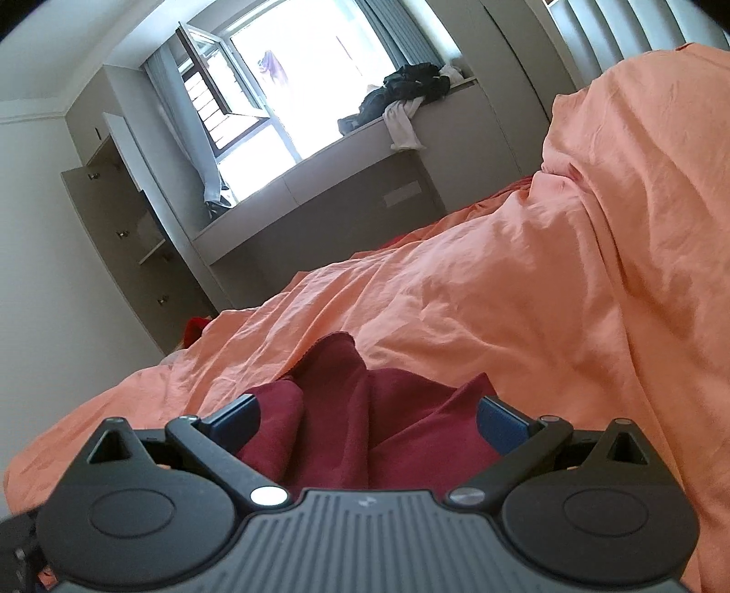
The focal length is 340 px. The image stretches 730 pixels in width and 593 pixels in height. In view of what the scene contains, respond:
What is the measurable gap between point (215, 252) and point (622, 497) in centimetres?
210.1

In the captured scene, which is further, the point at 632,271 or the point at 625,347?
the point at 632,271

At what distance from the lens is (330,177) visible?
1647mm

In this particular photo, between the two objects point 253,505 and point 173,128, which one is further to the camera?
point 173,128

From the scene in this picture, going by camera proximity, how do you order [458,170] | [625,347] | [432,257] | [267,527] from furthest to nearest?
[458,170], [432,257], [625,347], [267,527]

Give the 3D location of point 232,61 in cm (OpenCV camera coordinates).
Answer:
(-100.4, -186.5, 181.1)

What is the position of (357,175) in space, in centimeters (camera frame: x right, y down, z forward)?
(-7.5, -91.9, 208.3)

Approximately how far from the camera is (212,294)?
5.881 feet

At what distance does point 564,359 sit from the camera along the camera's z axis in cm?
22.9

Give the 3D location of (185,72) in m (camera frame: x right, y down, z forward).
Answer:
(-1.402, -1.869, 1.805)

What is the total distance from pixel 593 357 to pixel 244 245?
2369 mm

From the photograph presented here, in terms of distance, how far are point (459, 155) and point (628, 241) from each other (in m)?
1.499

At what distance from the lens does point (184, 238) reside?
68.19 inches

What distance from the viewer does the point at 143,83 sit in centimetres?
165.9

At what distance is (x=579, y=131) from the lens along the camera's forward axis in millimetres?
451

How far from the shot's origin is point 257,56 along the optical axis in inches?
79.03

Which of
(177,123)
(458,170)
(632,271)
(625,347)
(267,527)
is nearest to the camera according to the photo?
(267,527)

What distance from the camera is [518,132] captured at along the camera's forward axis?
143.9cm

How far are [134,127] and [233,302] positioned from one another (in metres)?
1.380

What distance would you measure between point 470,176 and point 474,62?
24.89 inches

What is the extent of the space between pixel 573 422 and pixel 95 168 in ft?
9.294

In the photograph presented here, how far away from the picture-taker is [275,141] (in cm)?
217.5

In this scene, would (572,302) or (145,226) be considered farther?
(145,226)
